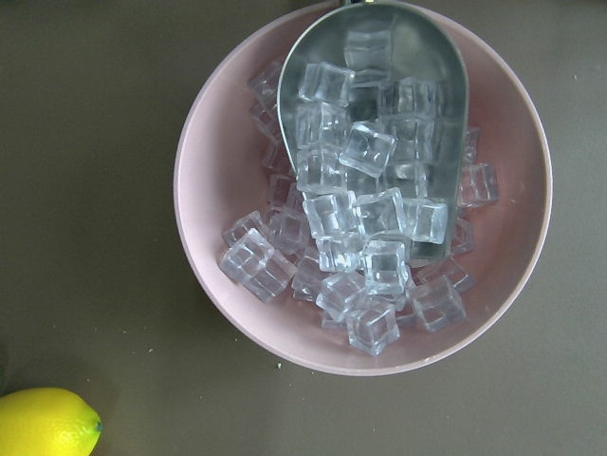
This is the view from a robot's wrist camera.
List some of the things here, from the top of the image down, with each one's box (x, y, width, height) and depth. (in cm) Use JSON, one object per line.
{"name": "metal scoop", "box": [278, 0, 191, 259], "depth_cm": 22.8}
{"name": "pink bowl", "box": [175, 2, 377, 373], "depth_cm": 27.7}
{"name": "clear ice cube", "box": [344, 29, 49, 42], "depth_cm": 24.0}
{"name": "clear ice cube", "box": [299, 62, 57, 45], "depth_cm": 24.1}
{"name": "clear ice cube", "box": [295, 102, 56, 47], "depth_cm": 24.2}
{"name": "clear ice cube", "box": [339, 122, 58, 56], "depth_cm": 23.6}
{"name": "clear ice cube", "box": [297, 143, 46, 51], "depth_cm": 23.9}
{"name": "clear ice cube", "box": [458, 163, 42, 45], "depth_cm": 27.0}
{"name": "clear ice cube", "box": [354, 188, 52, 50], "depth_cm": 23.3}
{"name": "clear ice cube", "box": [304, 191, 52, 48], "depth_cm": 24.2}
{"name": "clear ice cube", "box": [403, 199, 45, 45], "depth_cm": 23.6}
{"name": "clear ice cube", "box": [268, 207, 42, 48], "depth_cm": 26.6}
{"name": "clear ice cube", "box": [222, 211, 45, 35], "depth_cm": 28.1}
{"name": "clear ice cube", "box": [316, 233, 47, 40], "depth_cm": 24.4}
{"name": "clear ice cube", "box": [362, 240, 49, 54], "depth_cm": 23.3}
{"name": "clear ice cube", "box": [416, 257, 60, 37], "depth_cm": 25.9}
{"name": "clear ice cube", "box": [316, 272, 51, 50], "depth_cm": 24.7}
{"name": "clear ice cube", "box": [410, 276, 56, 56], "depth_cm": 24.9}
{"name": "clear ice cube", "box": [346, 303, 54, 53], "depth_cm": 24.6}
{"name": "yellow lemon", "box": [0, 388, 102, 68], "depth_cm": 28.7}

